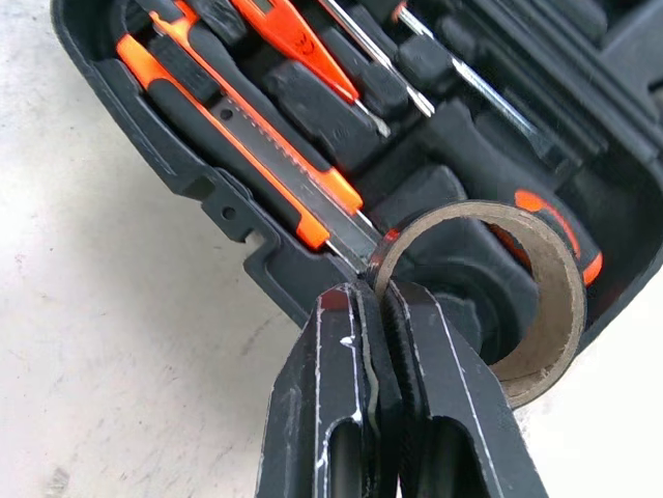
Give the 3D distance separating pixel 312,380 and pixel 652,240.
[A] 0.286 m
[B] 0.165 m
B
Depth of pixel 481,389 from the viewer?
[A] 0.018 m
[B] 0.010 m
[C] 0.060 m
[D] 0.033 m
C
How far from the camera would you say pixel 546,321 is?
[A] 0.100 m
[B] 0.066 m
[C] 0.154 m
A
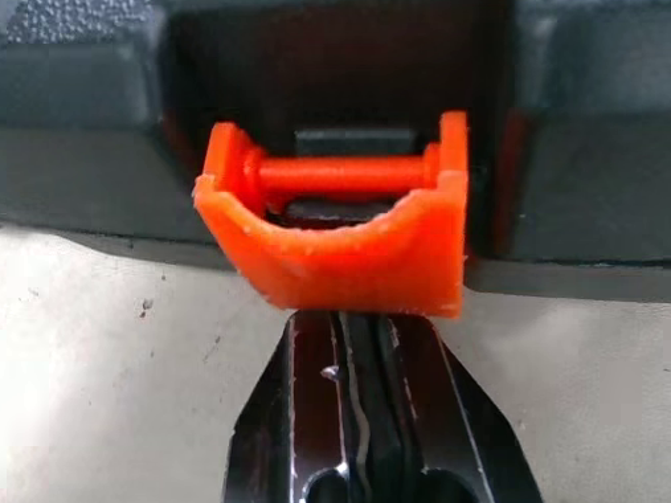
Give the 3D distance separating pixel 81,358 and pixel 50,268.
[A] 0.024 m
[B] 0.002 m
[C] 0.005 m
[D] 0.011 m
A
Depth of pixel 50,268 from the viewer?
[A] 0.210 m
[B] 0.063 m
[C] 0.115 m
C
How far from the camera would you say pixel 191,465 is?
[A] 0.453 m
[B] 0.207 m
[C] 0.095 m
C
